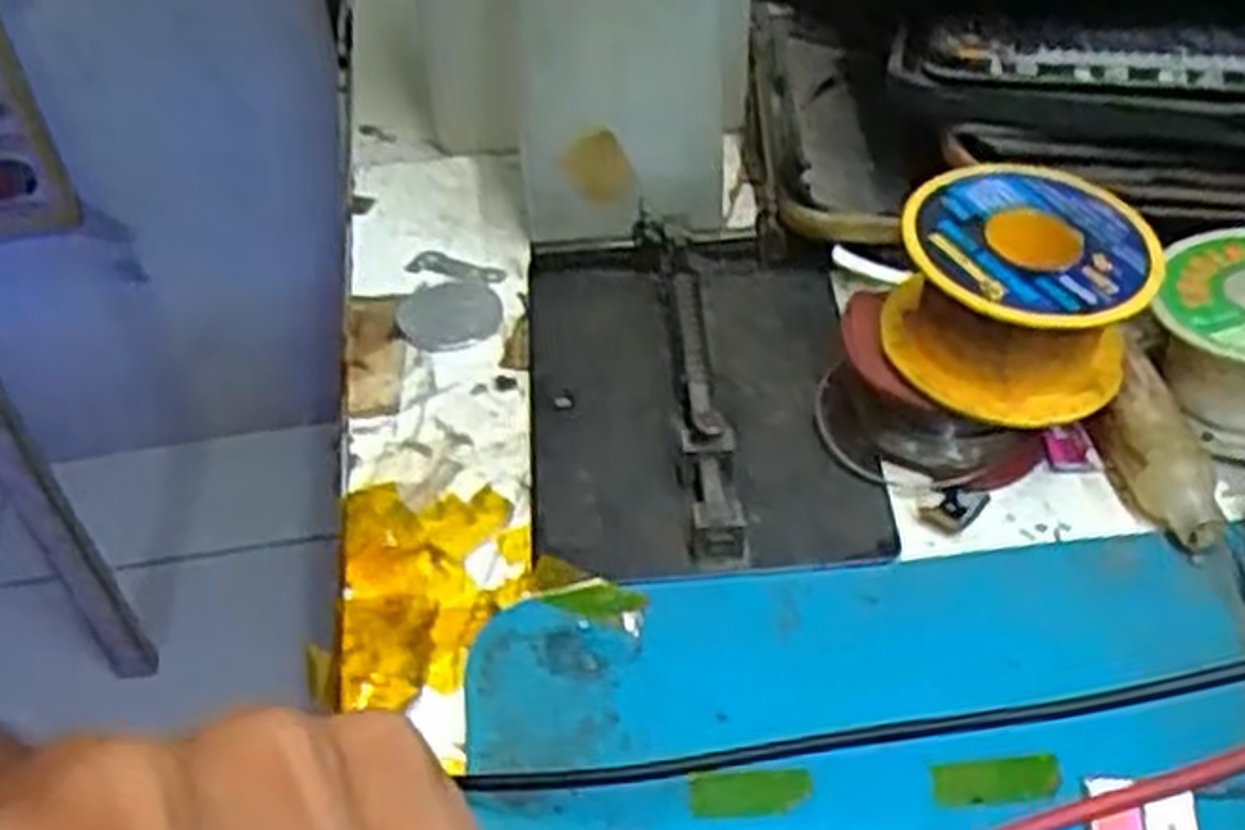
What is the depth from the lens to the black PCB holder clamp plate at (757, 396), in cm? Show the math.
Edges: (531, 494), (887, 494)
Actual span across the line of sight ≈ 8.6 cm
Apparent span = 887 - 531 = 356 px
Focal length ≈ 1340 px
Depth = focal length · actual span / apparent span = 1340 · 8.6 / 356 = 32.4 cm
